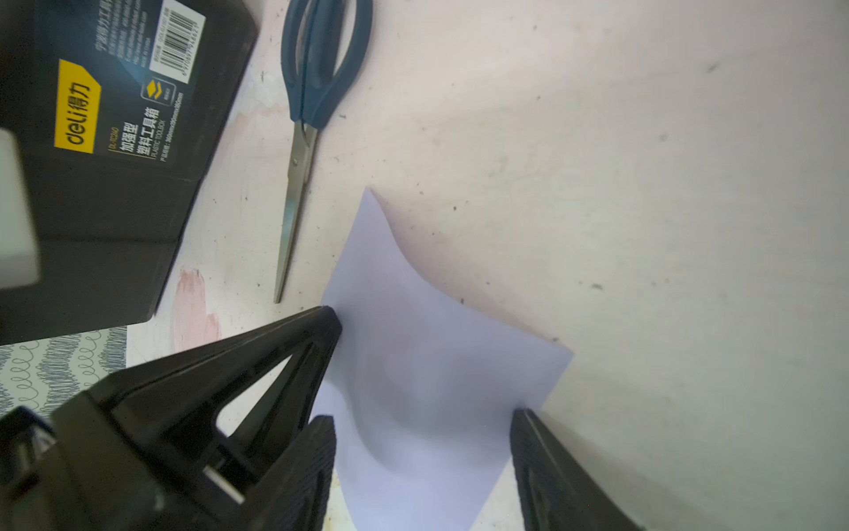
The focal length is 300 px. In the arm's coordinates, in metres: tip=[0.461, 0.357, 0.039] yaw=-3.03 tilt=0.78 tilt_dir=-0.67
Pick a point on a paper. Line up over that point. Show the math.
Paper: pixel (431, 375)
Where the gripper would land: (455, 405)
Offset right in the image: about -0.010 m
Offset up in the image: about 0.008 m
Image right, in the arm's axes = (cos(yaw), sin(yaw)) = (cos(-3.03), sin(-3.03)) = (-0.994, -0.111)
Image up, in the arm's axes = (-sin(yaw), cos(yaw)) = (0.111, -0.994)
Move = offset right * image right + offset up * image up = -0.010 * (-0.994, -0.111) + 0.008 * (0.111, -0.994) = (0.011, -0.007) m
Target = tip + move = (0.461, 0.357) + (0.011, -0.007) = (0.472, 0.350) m
Length of the move = sqrt(0.011^2 + (-0.007)^2) = 0.013 m
Lined up before moving (within 0.02 m)? 0.013 < 0.02, so yes
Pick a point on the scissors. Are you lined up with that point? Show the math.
Scissors: pixel (316, 89)
Where the gripper would land: (455, 405)
Offset right in the image: about -0.072 m
Offset up in the image: about 0.133 m
Image right, in the arm's axes = (cos(yaw), sin(yaw)) = (cos(-3.03), sin(-3.03)) = (-0.994, -0.111)
Image up, in the arm's axes = (-sin(yaw), cos(yaw)) = (0.111, -0.994)
Move = offset right * image right + offset up * image up = -0.072 * (-0.994, -0.111) + 0.133 * (0.111, -0.994) = (0.086, -0.124) m
Target = tip + move = (0.461, 0.357) + (0.086, -0.124) = (0.547, 0.233) m
Length of the move = sqrt(0.086^2 + (-0.124)^2) = 0.151 m
Lined up (within 0.02 m)? 0.151 >= 0.02, so no
